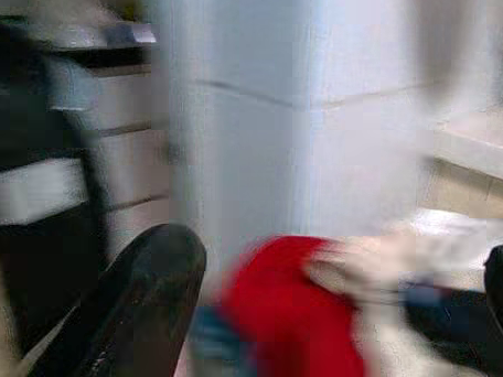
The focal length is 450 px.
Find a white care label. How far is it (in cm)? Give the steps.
Position in the image: (24, 195)
Edges: (28, 164), (42, 219)
Apparent size = √((42 − 28)² + (219 − 164)²) = 57 px
Physical size ≈ 4.9 cm
Distance = focal length × physical size / apparent size = 450 × 4.9 / 57 = 38.7 cm
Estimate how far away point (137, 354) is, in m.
0.07
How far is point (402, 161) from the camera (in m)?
0.46
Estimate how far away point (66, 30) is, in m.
0.97
